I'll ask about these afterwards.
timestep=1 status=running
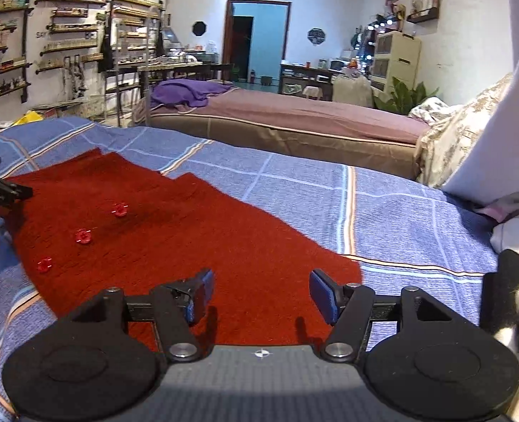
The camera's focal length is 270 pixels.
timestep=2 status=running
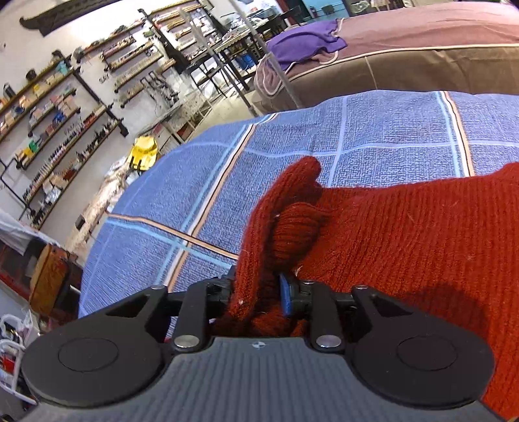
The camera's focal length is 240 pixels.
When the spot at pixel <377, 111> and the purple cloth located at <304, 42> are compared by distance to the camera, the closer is the spot at pixel <377, 111>.
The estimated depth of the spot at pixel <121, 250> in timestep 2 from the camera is 0.3 m.
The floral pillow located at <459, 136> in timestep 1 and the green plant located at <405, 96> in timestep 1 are 1.3 m apart.
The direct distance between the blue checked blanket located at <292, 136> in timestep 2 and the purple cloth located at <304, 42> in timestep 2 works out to 0.5 m.
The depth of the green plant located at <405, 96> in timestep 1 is 1.7 m.
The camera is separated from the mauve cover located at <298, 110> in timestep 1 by 1.0 m.
